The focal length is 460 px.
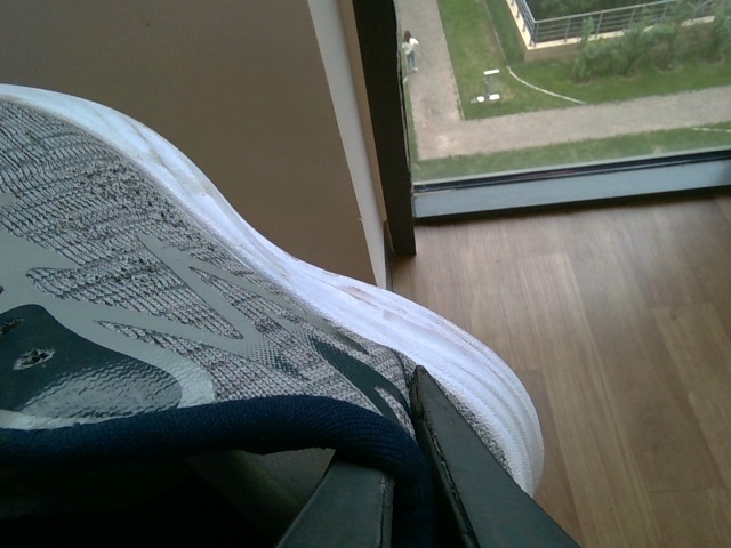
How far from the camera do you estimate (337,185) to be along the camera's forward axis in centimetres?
48.7

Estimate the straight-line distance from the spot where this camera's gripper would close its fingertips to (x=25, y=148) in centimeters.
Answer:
12.1

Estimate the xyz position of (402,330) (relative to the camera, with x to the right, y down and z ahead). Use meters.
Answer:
(0.011, 0.016, 0.141)

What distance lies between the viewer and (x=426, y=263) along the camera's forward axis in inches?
34.35

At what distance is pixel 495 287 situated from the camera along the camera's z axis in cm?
81.9

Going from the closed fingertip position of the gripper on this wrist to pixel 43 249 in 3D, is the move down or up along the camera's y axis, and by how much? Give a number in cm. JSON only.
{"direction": "up", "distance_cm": 2.9}

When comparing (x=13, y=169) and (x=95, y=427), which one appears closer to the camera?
(x=95, y=427)

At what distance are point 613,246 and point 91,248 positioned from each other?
90.8cm

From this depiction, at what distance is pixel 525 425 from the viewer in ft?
0.419

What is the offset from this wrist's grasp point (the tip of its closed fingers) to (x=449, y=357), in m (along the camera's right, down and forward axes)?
(0.017, 0.000, 0.032)

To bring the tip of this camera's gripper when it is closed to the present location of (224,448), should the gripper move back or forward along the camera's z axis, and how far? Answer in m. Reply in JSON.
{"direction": "back", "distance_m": 0.035}

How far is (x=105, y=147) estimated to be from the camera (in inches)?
5.60

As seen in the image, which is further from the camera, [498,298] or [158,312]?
[498,298]

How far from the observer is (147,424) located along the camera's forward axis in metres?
0.063

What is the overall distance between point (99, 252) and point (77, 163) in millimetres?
45

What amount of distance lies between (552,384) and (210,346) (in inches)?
28.36

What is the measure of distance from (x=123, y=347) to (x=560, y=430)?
71.2 cm

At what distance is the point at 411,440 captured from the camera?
7.1cm

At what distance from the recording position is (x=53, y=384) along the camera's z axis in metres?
0.069

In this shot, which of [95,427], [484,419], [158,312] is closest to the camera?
[95,427]

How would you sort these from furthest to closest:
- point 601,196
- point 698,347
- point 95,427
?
point 601,196 → point 698,347 → point 95,427

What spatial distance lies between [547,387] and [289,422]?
717mm

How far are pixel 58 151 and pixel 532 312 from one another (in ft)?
2.484

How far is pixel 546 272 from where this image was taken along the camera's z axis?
0.826 metres

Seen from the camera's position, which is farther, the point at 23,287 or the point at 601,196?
the point at 601,196

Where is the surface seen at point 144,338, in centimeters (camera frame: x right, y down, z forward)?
(-3.8, 1.0, 7.7)

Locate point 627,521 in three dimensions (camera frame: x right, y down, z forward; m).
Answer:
(0.347, 0.321, 0.597)
